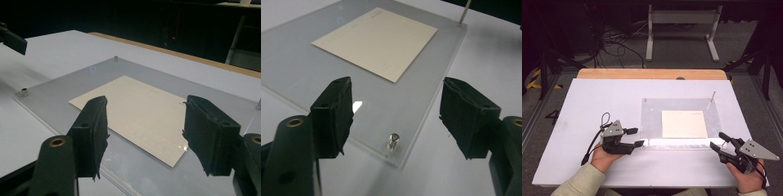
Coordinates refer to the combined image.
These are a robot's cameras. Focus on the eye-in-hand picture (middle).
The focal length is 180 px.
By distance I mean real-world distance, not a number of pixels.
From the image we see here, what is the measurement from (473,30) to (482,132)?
354 mm

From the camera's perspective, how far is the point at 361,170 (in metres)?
0.141

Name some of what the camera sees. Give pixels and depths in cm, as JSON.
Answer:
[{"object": "corner stud", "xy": [393, 141], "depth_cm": 15.5}]

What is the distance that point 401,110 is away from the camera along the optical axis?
0.191 metres

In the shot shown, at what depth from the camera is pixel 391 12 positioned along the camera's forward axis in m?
0.370

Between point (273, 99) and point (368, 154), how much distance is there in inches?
4.44

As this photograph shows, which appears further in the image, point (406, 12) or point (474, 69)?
point (406, 12)

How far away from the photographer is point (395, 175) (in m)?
0.142

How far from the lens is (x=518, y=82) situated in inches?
10.40

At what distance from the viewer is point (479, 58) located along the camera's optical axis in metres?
0.294

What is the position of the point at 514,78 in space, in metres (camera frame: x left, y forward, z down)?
(-0.183, 0.268, -0.029)

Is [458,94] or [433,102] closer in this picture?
[458,94]

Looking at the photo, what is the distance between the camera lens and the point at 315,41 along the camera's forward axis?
25.4 cm

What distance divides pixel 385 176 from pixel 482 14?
472 mm

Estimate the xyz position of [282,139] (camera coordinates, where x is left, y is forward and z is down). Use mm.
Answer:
(38, 61, 14)

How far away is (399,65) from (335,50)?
92 millimetres

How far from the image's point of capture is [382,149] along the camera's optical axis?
6.16 inches

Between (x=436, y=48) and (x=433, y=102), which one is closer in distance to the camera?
(x=433, y=102)
